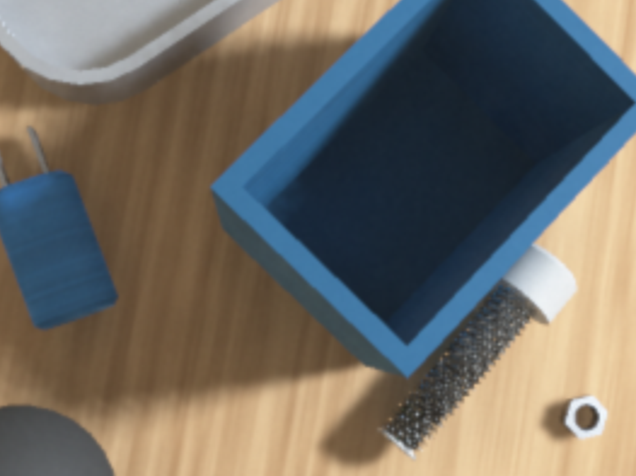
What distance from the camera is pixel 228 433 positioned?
0.291 m

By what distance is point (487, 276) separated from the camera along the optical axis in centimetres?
21.6

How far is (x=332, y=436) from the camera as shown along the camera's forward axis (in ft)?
0.961

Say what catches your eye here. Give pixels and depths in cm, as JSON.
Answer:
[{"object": "plug", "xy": [49, 245], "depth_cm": 27.6}, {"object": "bin", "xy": [431, 153], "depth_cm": 30.2}, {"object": "nut", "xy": [596, 421], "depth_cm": 29.5}, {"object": "bolt", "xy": [482, 344], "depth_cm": 28.1}]

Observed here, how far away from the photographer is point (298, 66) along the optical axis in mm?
306

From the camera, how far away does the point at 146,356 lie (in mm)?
292

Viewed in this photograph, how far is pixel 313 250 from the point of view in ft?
0.971
